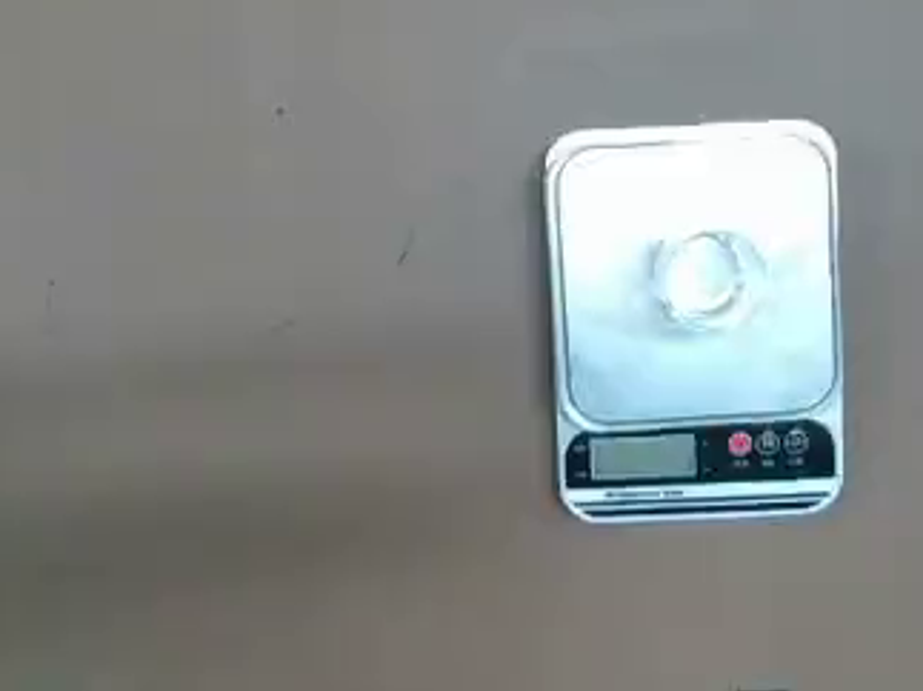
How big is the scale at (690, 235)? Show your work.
Real size ≈ 20.2 cm
Edge pixels: (689, 126), (700, 517)
Size in the image = √((700 − 689)² + (517 − 126)²) = 391 px
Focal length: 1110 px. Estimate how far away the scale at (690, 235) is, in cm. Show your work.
Distance from the camera = focal length × real size / size in the image = 1110 × 20.2 / 391 = 57.3 cm
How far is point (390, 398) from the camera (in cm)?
59.5
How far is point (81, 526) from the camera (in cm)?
60.9
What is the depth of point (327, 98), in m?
0.582
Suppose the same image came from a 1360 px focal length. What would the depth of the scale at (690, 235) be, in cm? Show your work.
Distance from the camera = focal length × real size / size in the image = 1360 × 20.2 / 391 = 70.3 cm
